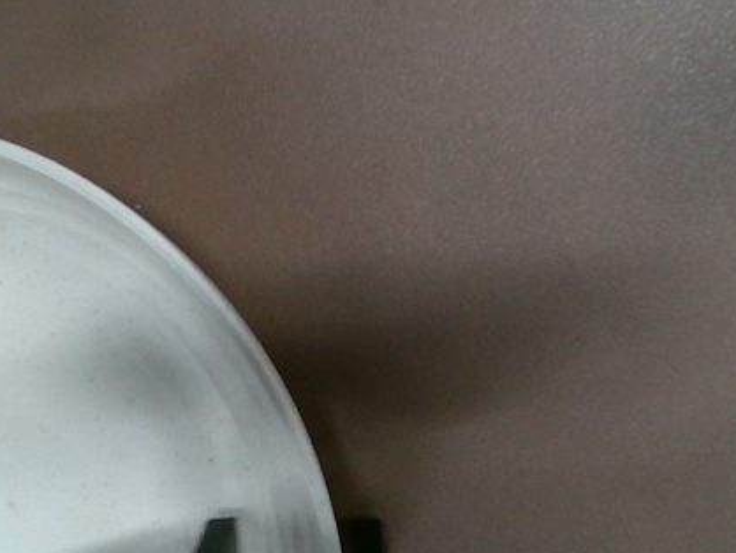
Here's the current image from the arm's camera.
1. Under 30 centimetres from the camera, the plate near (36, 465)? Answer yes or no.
yes
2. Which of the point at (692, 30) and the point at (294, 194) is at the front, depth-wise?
the point at (692, 30)
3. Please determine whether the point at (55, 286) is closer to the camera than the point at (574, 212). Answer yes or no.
no
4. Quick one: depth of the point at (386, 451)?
about 14.6 centimetres
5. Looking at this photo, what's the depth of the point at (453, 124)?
about 13.2 centimetres
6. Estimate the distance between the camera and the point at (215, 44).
about 14.0 centimetres
